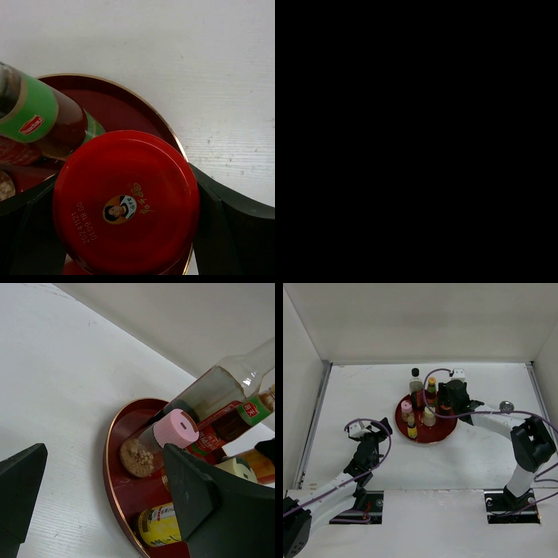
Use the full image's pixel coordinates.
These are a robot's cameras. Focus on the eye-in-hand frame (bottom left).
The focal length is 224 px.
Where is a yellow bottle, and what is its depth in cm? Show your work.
Position in the image: (158, 526)
Endpoints: (151, 509), (161, 546)
Span in pixels = sqrt((161 - 151)^2 + (546 - 509)^2) = 38 px
Real span ≈ 4.3 cm
Depth = focal length * real span / span in pixels = 224 * 4.3 / 38 = 25.3 cm
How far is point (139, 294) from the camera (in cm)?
52.2
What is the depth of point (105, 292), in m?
0.530
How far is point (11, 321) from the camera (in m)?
0.368
